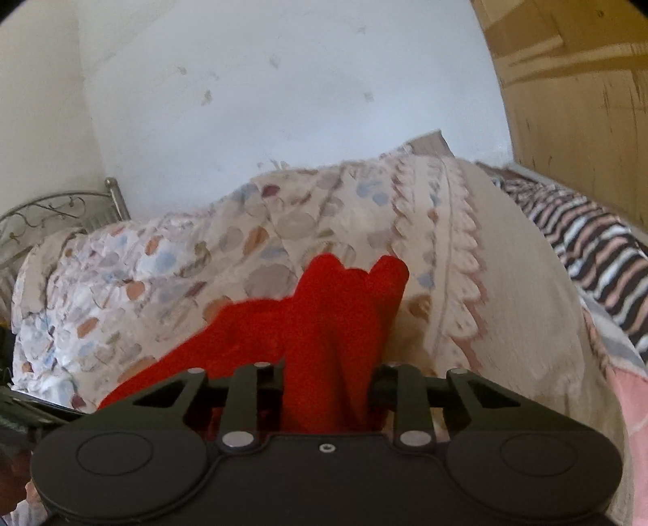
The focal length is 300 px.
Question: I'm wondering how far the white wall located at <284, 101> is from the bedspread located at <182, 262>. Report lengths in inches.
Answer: About 41.1 in.

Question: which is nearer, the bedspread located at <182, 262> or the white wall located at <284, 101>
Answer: The bedspread, by the look of it.

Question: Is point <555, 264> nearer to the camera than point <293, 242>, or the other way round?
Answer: Point <555, 264> is the nearer one.

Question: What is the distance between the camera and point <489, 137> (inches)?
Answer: Close to 44.2 in.

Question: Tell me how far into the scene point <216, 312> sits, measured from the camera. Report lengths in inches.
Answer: 15.5 in from the camera.

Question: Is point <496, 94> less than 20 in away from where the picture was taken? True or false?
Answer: False.

